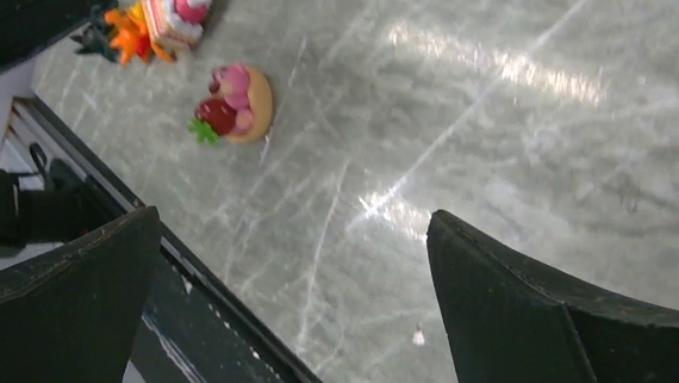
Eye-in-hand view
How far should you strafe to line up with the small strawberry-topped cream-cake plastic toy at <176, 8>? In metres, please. 0.111 to the left
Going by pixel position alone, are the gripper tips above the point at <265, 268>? yes
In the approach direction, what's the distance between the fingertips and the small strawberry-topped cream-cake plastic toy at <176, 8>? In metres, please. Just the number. 0.280
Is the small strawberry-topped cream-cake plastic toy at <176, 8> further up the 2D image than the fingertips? yes
